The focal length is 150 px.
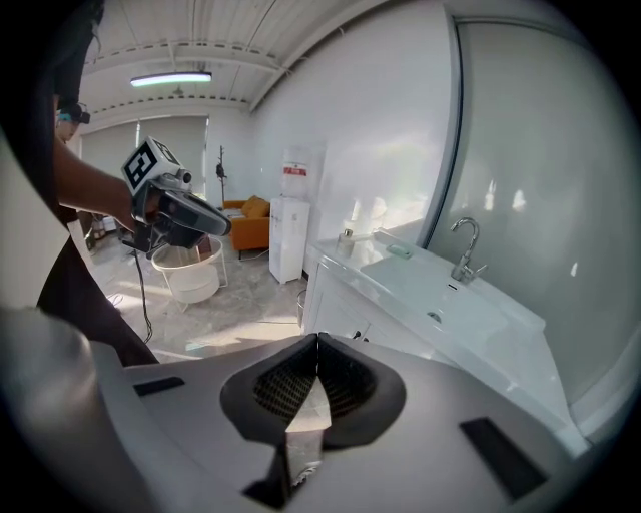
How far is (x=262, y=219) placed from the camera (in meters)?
1.763

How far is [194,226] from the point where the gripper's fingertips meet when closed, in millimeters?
203

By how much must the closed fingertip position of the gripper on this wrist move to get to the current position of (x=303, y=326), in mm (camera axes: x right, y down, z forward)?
(-89, 343, 725)

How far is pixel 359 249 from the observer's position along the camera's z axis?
667 millimetres

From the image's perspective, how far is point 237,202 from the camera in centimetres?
279.2

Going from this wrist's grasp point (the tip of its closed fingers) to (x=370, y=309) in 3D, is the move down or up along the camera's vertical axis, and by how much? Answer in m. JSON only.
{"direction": "down", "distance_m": 0.103}

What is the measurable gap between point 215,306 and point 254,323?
0.406 metres

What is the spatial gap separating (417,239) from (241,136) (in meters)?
3.917

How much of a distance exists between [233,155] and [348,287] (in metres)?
3.813

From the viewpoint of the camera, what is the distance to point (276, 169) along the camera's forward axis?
6.250 feet

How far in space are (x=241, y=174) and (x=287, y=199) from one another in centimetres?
265.5

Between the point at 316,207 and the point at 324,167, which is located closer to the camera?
the point at 324,167

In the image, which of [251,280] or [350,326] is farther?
[251,280]

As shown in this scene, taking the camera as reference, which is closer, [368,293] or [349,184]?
[368,293]

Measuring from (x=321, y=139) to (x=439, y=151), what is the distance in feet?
3.241

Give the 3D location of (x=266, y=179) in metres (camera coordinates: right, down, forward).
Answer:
(-0.876, -1.280, 2.240)

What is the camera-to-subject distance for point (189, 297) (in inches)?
39.60

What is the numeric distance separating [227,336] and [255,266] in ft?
3.246

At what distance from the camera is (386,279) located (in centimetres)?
49.7

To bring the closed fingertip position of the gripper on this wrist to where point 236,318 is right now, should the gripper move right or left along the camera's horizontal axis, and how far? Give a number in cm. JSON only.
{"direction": "left", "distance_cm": 66.0}

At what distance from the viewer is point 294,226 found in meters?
1.375

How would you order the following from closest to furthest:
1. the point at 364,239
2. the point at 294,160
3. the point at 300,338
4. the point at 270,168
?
1. the point at 300,338
2. the point at 364,239
3. the point at 294,160
4. the point at 270,168

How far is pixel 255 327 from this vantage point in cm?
104.5

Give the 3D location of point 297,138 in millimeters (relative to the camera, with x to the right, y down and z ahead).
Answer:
(-247, -1312, 1403)

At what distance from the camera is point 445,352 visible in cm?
25.2

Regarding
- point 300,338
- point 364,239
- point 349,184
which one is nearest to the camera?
point 300,338

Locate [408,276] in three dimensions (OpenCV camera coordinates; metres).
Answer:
(0.341, 0.070, 0.538)
